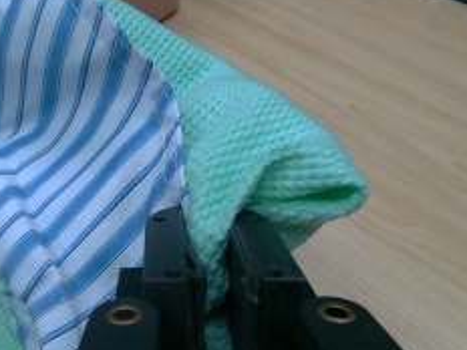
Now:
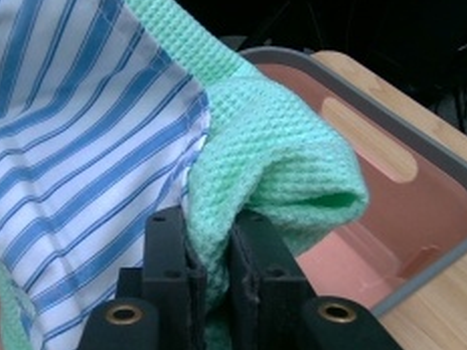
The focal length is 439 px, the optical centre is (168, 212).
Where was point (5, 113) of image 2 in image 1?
moved
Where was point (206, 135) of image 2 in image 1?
moved
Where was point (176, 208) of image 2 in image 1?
moved
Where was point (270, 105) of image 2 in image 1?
moved
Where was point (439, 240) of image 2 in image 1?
out of view
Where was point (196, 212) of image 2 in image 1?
moved
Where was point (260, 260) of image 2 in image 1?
on the gripper
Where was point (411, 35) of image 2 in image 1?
out of view
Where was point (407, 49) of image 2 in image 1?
out of view
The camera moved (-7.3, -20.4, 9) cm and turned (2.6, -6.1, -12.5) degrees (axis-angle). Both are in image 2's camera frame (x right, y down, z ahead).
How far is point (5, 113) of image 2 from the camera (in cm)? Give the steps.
Match in image 1: it moved, so can't triangulate
Estimated depth ≈ 11.1 cm
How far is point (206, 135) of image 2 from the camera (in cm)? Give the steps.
Match in image 1: it moved, so can't triangulate
Estimated depth ≈ 9.5 cm
